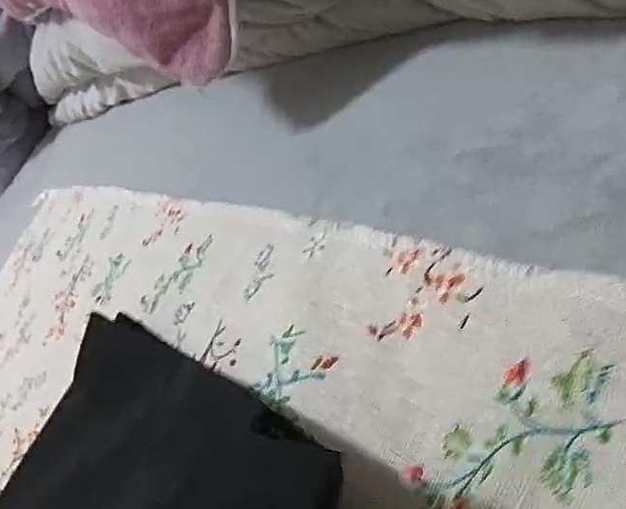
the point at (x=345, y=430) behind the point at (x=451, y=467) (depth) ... 3 cm.
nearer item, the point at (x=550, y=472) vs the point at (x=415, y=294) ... The point at (x=550, y=472).
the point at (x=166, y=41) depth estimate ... 29 cm.
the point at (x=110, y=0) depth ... 29 cm.
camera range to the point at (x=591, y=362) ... 14 cm.
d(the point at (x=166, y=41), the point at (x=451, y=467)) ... 21 cm.
